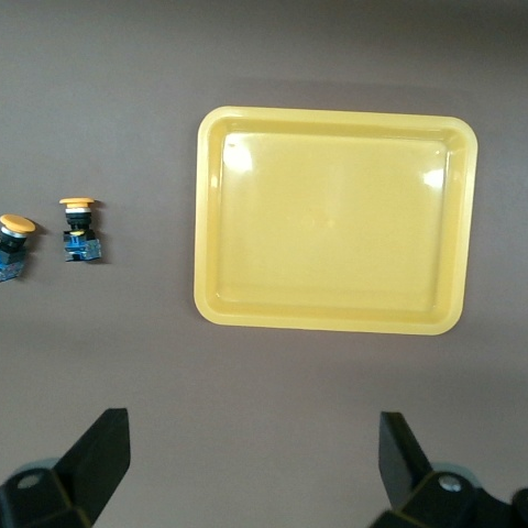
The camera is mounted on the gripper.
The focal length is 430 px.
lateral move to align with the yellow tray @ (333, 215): right: 7.4 centimetres
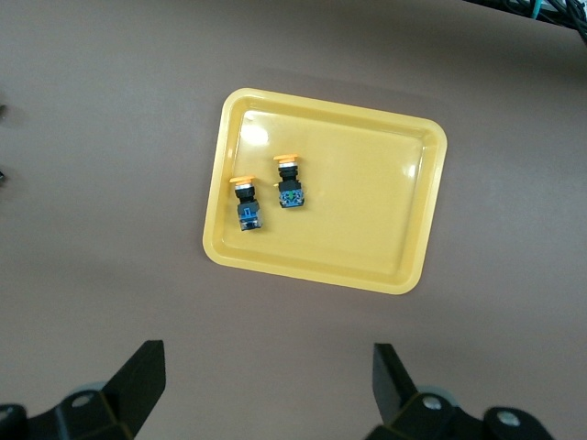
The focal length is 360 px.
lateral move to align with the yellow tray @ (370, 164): right: 12.9 centimetres
